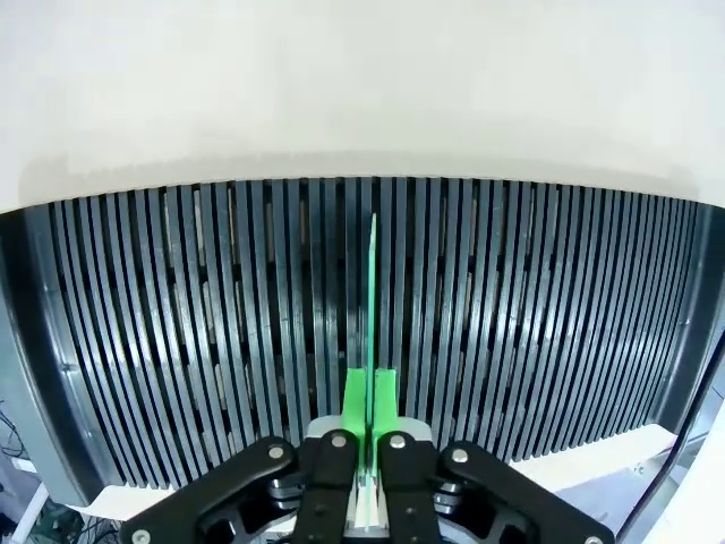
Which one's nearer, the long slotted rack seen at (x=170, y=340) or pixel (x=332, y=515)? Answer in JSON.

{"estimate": "pixel (x=332, y=515)"}

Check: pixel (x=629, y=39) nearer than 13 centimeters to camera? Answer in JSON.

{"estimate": false}

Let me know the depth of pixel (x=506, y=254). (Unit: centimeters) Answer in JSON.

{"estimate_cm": 19.5}

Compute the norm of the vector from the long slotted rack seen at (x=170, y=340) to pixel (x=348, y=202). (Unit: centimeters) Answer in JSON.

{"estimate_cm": 10.9}

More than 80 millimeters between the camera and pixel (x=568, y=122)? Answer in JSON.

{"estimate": true}

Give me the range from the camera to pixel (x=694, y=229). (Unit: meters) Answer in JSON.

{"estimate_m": 0.210}

